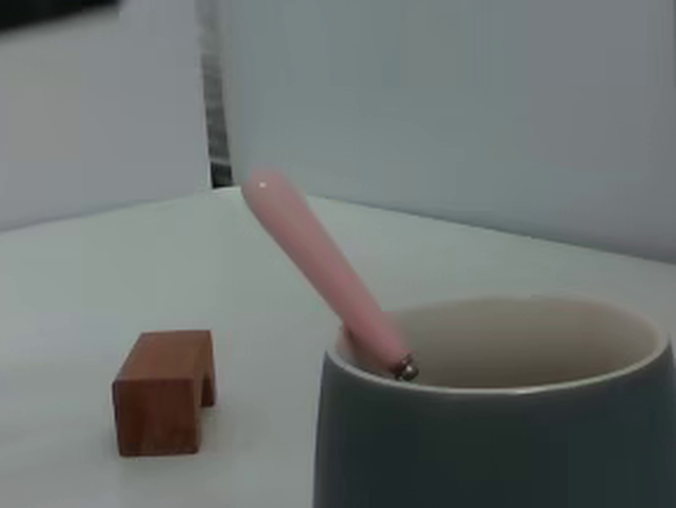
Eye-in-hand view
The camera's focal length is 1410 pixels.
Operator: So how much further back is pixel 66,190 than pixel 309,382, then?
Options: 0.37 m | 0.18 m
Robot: 0.37 m
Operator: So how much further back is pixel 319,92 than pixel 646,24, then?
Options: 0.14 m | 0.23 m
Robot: 0.23 m
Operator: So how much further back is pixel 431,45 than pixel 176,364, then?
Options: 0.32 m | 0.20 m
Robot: 0.32 m
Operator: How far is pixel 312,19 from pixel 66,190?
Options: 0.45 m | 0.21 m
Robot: 0.21 m
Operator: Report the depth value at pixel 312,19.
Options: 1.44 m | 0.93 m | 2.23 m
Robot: 0.93 m
